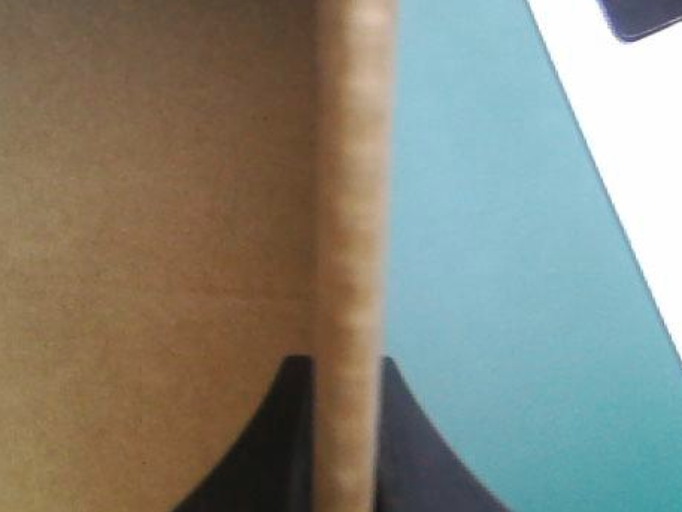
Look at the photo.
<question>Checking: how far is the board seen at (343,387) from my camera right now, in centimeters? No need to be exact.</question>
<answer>7</answer>
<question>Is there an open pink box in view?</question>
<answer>no</answer>
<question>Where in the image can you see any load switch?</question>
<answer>not in this picture</answer>
